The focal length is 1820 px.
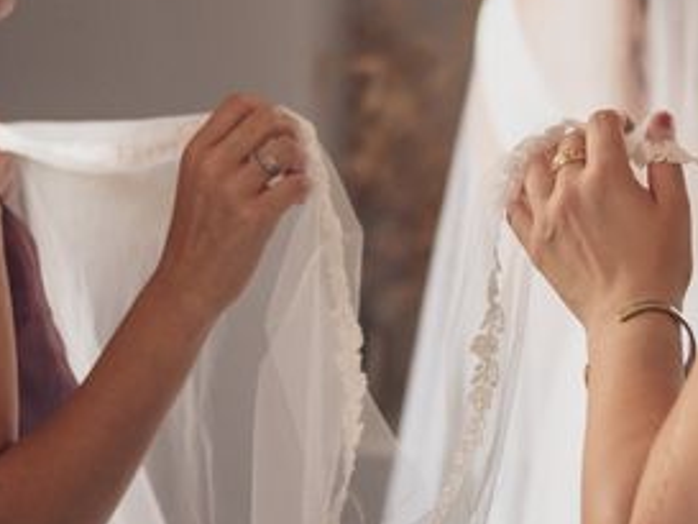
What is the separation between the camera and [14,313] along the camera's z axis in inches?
56.3

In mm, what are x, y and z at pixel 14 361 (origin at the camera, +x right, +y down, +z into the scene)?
(-232, 69, 1281)

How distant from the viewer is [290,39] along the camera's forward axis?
4.25 metres

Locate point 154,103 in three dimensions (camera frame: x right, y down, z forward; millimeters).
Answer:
(-431, -352, 4075)

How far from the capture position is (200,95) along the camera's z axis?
4160 mm

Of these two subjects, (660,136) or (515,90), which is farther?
(515,90)

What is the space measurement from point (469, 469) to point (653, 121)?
0.35m

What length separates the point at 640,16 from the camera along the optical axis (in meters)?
2.42

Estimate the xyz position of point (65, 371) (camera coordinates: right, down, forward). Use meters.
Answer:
(-0.23, 0.09, 1.49)

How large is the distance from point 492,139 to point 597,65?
0.57 feet

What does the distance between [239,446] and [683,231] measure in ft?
2.00

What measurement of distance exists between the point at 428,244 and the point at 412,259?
0.07 meters

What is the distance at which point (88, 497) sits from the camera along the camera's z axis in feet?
4.19

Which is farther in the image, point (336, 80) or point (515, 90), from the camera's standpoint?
point (336, 80)

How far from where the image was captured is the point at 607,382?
1.11 metres

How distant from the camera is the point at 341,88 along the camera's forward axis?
4.46m

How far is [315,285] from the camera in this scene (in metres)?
1.61

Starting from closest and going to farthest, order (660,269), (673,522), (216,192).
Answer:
(673,522) → (660,269) → (216,192)

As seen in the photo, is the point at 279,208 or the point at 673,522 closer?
the point at 673,522

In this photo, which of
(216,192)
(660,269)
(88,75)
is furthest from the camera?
(88,75)

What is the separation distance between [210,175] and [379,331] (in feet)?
9.87

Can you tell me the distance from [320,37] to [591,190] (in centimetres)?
324

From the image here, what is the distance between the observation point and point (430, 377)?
260cm
